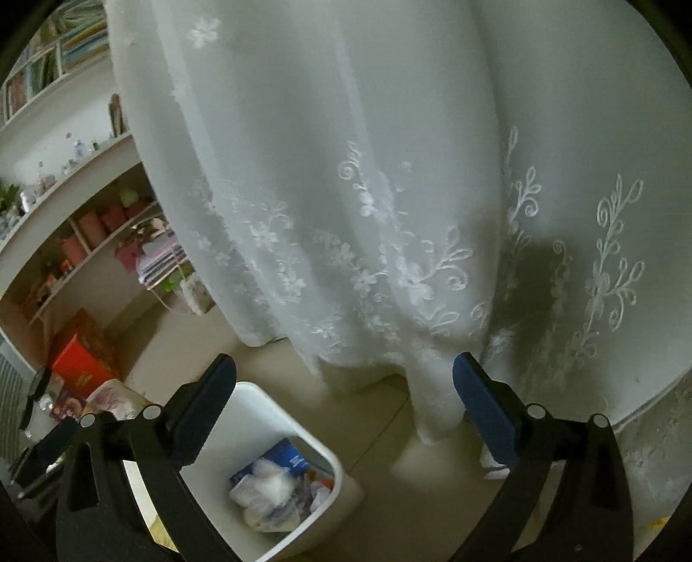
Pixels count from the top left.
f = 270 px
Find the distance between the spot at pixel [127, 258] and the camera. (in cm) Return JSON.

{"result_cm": 85.0}

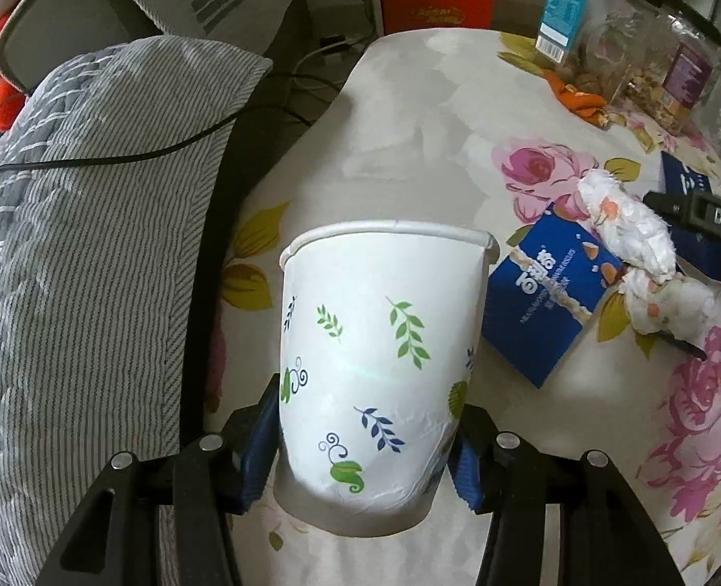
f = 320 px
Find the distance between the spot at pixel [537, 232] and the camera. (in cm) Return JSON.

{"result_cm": 14.7}

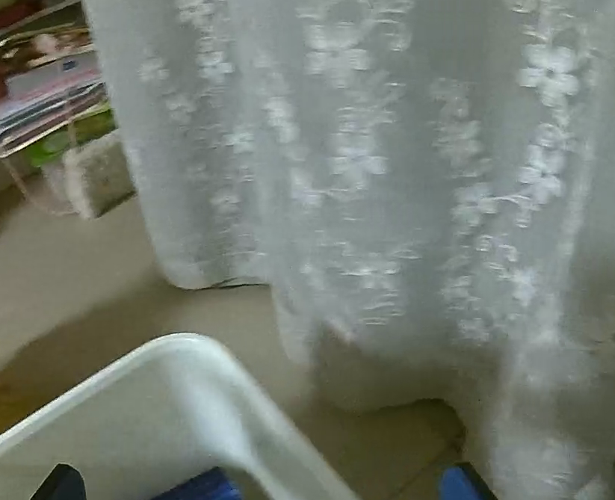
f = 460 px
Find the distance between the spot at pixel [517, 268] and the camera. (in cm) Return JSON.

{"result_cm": 33.7}

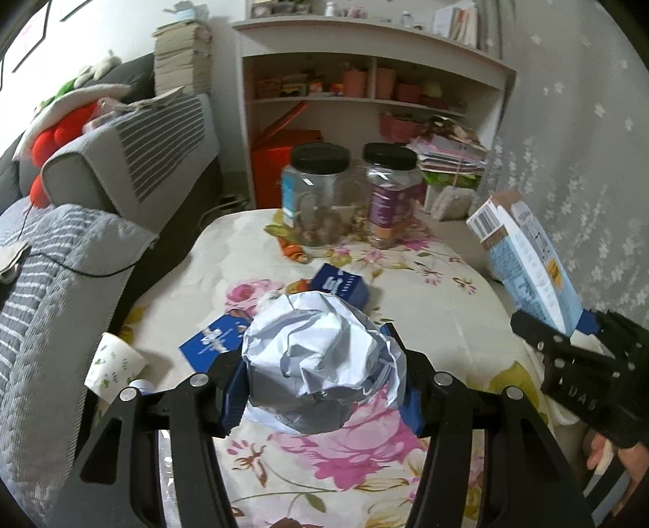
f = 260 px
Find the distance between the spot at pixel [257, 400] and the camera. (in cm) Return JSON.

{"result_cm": 8.4}

